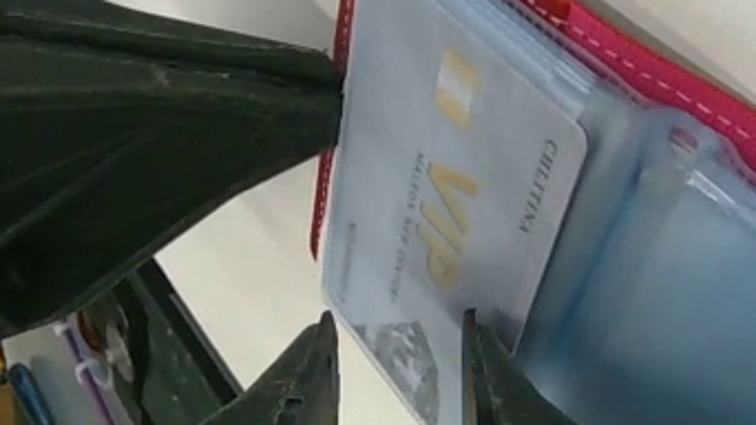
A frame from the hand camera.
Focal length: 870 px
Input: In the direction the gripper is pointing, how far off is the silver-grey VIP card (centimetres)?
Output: Roughly 1.9 cm
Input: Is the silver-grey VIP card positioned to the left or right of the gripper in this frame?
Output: Right
